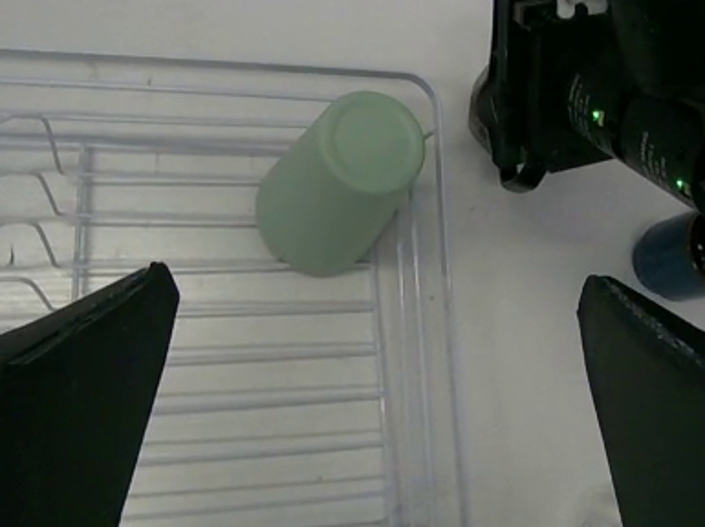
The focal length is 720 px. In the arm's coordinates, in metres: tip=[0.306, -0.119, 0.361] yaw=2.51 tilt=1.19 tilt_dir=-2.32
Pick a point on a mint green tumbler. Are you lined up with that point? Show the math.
Mint green tumbler: at (336, 189)
Where the gripper would land, going straight down: (245, 373)
Error right in the image ≈ 0.030 m
Error up in the image ≈ 0.089 m
Image right, in the arm's axes = (cos(yaw), sin(yaw)) = (cos(2.51), sin(2.51)) = (-0.807, 0.590)
Image up, in the arm's axes = (-sin(yaw), cos(yaw)) = (-0.590, -0.807)
Move = error right × image right + error up × image up = 0.030 × (-0.807, 0.590) + 0.089 × (-0.590, -0.807) = (-0.077, -0.054) m
Goal = tip + move = (0.306, -0.119) + (-0.077, -0.054) = (0.229, -0.173) m
Length of the move = √((-0.077)² + (-0.054)²) = 0.094 m
Lined up (within 0.02 m)? 0.094 ≥ 0.02, so no
